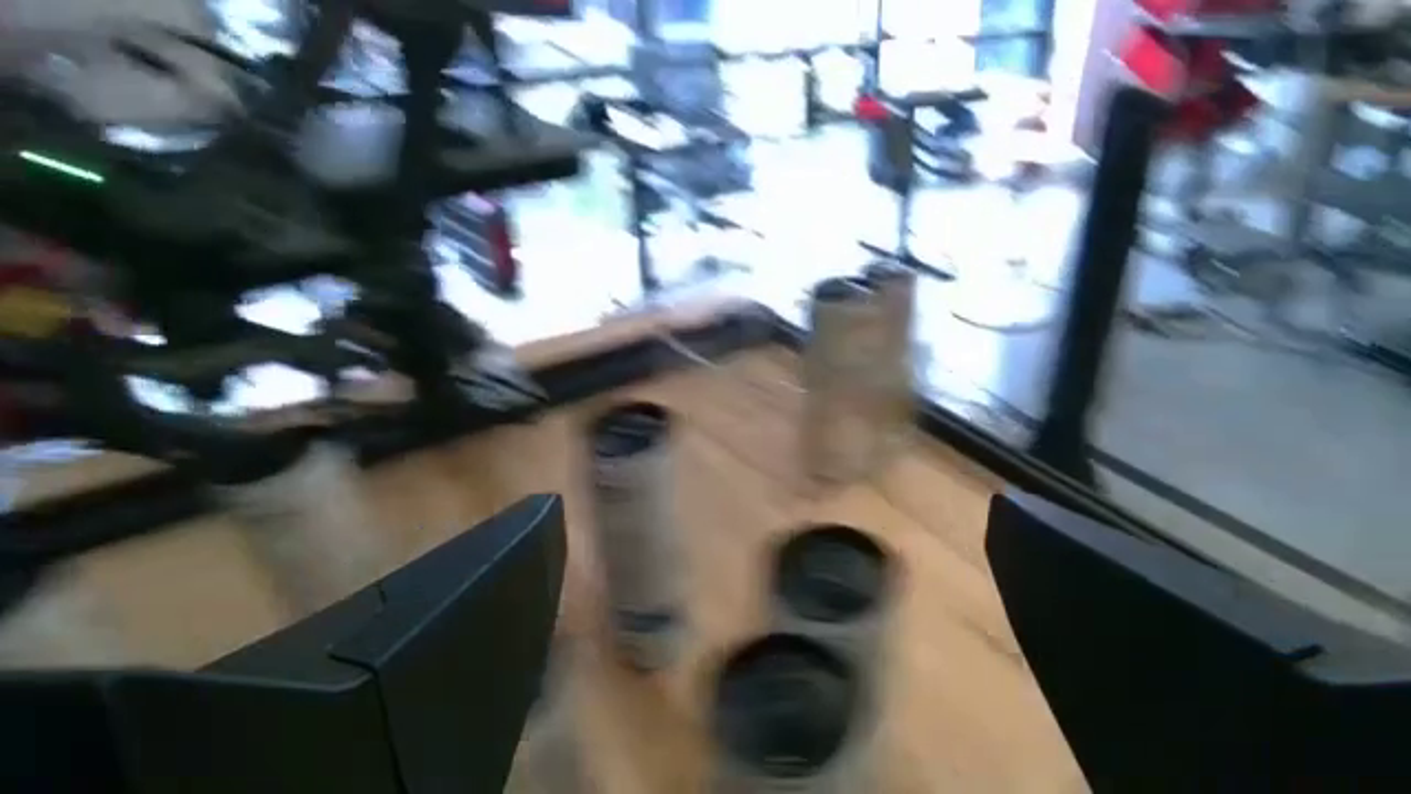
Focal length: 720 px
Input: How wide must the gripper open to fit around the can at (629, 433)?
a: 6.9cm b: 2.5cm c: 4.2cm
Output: c: 4.2cm
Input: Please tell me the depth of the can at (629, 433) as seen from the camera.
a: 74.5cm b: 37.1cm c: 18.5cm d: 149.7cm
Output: b: 37.1cm
